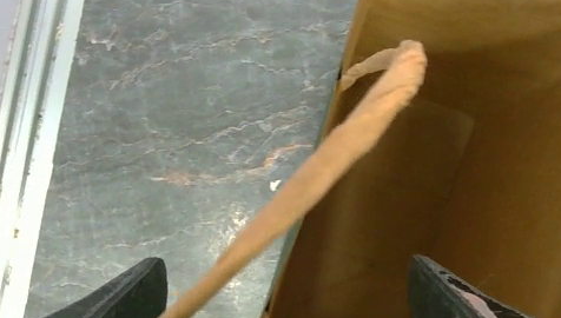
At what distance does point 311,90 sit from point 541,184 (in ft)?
0.698

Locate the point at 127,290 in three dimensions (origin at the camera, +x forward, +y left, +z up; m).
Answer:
(0.113, 0.034, -0.030)

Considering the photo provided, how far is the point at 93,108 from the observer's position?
16.81 inches

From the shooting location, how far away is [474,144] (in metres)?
0.385

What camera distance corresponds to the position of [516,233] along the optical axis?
0.251 m

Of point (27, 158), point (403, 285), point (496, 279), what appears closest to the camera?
point (496, 279)

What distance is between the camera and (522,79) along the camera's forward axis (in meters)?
0.287

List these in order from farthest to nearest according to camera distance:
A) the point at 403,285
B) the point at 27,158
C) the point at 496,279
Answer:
the point at 27,158 → the point at 403,285 → the point at 496,279

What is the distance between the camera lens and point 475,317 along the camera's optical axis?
0.305 feet

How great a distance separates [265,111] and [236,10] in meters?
0.086

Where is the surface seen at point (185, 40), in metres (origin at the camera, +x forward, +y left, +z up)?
(0.427, 0.077, 0.096)

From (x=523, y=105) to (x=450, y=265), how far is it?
0.373 ft

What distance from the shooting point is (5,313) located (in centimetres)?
42.0

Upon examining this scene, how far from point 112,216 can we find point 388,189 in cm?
22.7

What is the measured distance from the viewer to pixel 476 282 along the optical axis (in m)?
0.282

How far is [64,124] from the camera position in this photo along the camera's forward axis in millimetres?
427

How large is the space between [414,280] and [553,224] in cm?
11.8

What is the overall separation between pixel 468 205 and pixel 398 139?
0.291 feet

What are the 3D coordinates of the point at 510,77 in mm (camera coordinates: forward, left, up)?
(292, -131, 46)

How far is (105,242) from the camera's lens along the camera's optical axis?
0.419 metres

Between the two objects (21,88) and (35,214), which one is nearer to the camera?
(35,214)

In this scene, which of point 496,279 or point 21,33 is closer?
point 496,279

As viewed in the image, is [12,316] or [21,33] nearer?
[12,316]
